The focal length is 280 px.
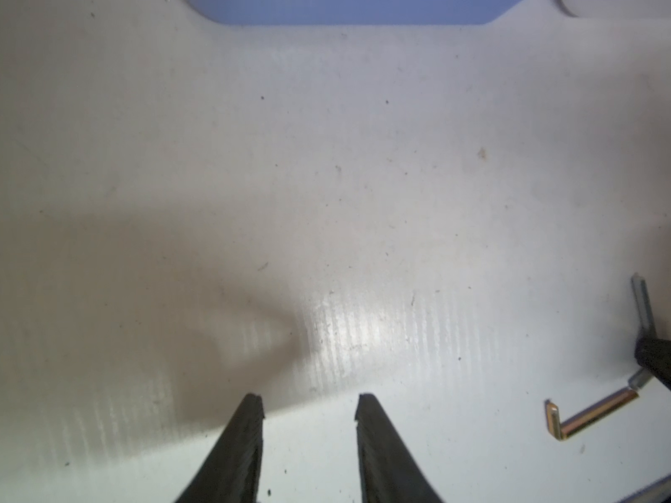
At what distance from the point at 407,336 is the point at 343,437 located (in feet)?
0.174

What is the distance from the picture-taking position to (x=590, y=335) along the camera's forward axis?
0.178 m

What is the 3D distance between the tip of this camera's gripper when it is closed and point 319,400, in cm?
3.3

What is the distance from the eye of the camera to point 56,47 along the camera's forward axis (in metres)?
0.081

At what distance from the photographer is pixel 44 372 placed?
88mm

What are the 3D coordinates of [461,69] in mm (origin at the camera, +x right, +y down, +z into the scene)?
(55, -75, 129)

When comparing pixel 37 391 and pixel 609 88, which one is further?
pixel 609 88

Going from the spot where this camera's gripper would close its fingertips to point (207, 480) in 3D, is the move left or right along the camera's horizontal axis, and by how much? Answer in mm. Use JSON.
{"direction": "left", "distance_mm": 18}

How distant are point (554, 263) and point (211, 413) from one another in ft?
0.601

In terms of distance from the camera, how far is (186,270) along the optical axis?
3.95 inches

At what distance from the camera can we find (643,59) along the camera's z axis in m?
0.167

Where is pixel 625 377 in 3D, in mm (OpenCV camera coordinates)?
(181, 75, 194)

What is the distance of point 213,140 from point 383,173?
0.227ft

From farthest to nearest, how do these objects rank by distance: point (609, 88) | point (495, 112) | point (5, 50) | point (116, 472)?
point (609, 88)
point (495, 112)
point (116, 472)
point (5, 50)

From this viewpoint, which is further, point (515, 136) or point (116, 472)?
point (515, 136)

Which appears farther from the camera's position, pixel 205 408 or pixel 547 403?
pixel 547 403

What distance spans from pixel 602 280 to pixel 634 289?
0.100 ft

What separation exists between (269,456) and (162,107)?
0.448 ft

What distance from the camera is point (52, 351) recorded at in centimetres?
8.9

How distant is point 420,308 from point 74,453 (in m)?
0.148

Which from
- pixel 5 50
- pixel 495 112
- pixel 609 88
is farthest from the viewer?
pixel 609 88

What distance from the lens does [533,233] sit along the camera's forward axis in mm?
154

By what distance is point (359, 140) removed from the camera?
0.116m

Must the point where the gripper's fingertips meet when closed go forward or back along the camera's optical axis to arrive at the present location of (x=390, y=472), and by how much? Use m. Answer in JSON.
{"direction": "back", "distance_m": 0.031}

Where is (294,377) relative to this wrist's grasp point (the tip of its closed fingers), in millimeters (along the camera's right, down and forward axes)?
(-9, 0, 26)

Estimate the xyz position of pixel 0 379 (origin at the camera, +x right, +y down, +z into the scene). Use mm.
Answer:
(-113, 40, 84)

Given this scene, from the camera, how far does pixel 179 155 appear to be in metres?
0.095
